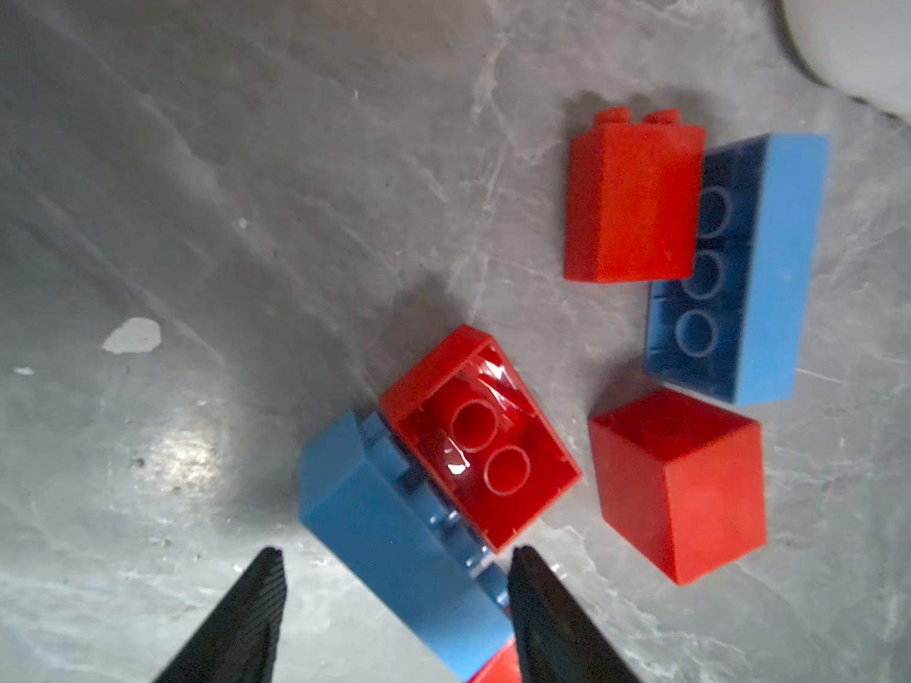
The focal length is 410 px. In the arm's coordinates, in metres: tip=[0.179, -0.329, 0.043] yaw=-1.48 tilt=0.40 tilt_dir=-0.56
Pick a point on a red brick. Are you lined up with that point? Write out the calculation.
Red brick: pixel (476, 458)
Where the gripper would land: (409, 566)
Gap right in the image ≈ 0.021 m
Gap up in the image ≈ 0.018 m
Image right, in the arm's axes = (cos(yaw), sin(yaw)) = (cos(-1.48), sin(-1.48)) = (0.091, -0.996)
Image up, in the arm's axes = (-sin(yaw), cos(yaw)) = (0.996, 0.091)
Move = gap right · image right + gap up · image up = 0.021 · (0.091, -0.996) + 0.018 · (0.996, 0.091) = (0.020, -0.019) m
New position = tip + move = (0.179, -0.329) + (0.020, -0.019) = (0.199, -0.348) m
Distance to move = √(0.020² + (-0.019)²) = 0.028 m
Lined up (within 0.02 m)? 0.028 ≥ 0.02, so no
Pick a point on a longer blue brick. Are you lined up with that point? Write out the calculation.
Longer blue brick: pixel (743, 274)
Where the gripper would land: (409, 566)
Gap right in the image ≈ 0.090 m
Gap up in the image ≈ 0.063 m
Image right, in the arm's axes = (cos(yaw), sin(yaw)) = (cos(-1.48), sin(-1.48)) = (0.091, -0.996)
Image up, in the arm's axes = (-sin(yaw), cos(yaw)) = (0.996, 0.091)
Move = gap right · image right + gap up · image up = 0.090 · (0.091, -0.996) + 0.063 · (0.996, 0.091) = (0.071, -0.084) m
New position = tip + move = (0.179, -0.329) + (0.071, -0.084) = (0.250, -0.413) m
Distance to move = √(0.071² + (-0.084)²) = 0.110 m
Lined up (within 0.02 m)? 0.110 ≥ 0.02, so no
